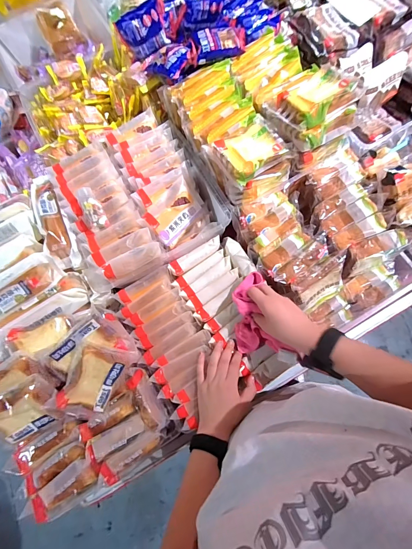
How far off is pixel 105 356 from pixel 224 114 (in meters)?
0.507

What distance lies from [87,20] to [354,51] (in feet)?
2.640

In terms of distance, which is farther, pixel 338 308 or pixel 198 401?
pixel 338 308

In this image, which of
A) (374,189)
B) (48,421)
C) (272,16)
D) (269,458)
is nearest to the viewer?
(269,458)

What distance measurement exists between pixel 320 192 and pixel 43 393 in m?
0.632

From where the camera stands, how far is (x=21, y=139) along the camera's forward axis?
0.788m

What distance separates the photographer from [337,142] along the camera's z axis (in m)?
0.574

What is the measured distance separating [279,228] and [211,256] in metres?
0.151

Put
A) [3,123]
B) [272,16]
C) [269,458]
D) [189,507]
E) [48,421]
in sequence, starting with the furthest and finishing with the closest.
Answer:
[3,123], [272,16], [48,421], [189,507], [269,458]

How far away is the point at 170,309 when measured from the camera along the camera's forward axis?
0.595 metres

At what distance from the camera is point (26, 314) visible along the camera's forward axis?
57.0 centimetres

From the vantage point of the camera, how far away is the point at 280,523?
0.757 feet

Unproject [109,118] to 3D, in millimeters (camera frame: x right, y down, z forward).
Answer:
(-239, -384, 714)

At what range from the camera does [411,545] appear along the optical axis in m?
0.174

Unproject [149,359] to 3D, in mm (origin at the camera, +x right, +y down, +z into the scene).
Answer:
(-113, 168, 573)

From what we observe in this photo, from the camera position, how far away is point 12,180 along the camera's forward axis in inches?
29.31

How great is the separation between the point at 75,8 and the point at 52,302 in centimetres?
91.2

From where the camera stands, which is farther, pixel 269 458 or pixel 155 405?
pixel 155 405

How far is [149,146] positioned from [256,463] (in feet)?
1.932

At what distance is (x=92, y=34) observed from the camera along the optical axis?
924 mm

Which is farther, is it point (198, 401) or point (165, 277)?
point (165, 277)

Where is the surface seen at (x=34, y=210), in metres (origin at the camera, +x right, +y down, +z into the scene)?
(-0.366, -0.135, 0.616)

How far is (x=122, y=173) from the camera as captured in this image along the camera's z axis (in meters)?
0.601
